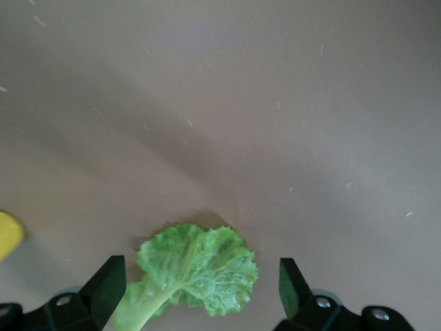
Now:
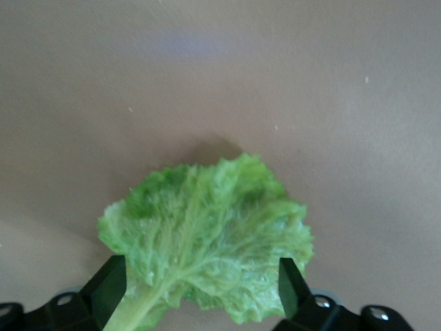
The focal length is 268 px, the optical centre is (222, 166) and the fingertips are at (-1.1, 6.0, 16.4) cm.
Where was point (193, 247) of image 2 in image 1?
[191, 271]
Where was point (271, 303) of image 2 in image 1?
[231, 304]
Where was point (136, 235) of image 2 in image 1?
[157, 261]
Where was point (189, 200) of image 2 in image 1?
[190, 244]
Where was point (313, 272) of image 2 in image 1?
[258, 288]
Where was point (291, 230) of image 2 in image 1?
[245, 265]
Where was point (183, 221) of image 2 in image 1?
[185, 255]
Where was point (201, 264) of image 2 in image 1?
[193, 280]
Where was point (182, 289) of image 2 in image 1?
[179, 294]
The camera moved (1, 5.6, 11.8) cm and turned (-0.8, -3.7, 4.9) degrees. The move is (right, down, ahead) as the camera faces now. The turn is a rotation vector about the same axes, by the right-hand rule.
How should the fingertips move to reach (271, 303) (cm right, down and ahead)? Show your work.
Same point in image 1: (231, 304)
Lens distortion: small
With the camera's turn undone = (231, 304) rotated by (0.8, 3.7, -4.9) degrees = (260, 298)
Disparity in x = 260 - 271 = -11 px
Pixels from centre = 260 - 222 = 38 px
Depth = (focal length · move right - pixels from centre · move ahead) / disparity = (268 · 1 - 38 · 11.8) / (-11) = (268 - 448.4) / (-11) = -180.4 / (-11) = 16.4 cm
Right of the camera = (x - centre x) · depth / focal length = (271 - 222) · 16.4 / 268 = 3.0 cm
Down from the camera = (y - centre y) · depth / focal length = (303 - 166) · 16.4 / 268 = 8.4 cm
Offset = (right, down, depth) - fingertips = (3.0, 8.4, 16.4) - (-1.1, 6.0, 16.4) = (4.1, 2.4, 0.0) cm
Would the fingertips close on that exact spot? no
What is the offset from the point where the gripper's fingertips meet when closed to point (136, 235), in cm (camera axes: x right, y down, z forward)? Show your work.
Same point in image 1: (157, 261)
Lens distortion: small
With the camera's turn undone = (157, 261) rotated by (0.8, 3.7, -4.9) degrees = (183, 260)
Disparity in x = 183 - 136 = 47 px
Pixels from centre = 183 - 222 = -39 px
Depth = (focal length · move right - pixels from centre · move ahead) / disparity = (268 · 1 - (-39) · 11.8) / 47 = (268 - (-460.2)) / 47 = 728.2 / 47 = 15.5 cm
Right of the camera = (x - centre x) · depth / focal length = (136 - 222) · 15.5 / 268 = -5.0 cm
Down from the camera = (y - centre y) · depth / focal length = (235 - 166) · 15.5 / 268 = 4.0 cm
Offset = (right, down, depth) - fingertips = (-5.0, 4.0, 15.5) - (-1.1, 6.0, 16.4) = (-3.9, -2.0, -0.9) cm
Would the fingertips close on that exact spot? no
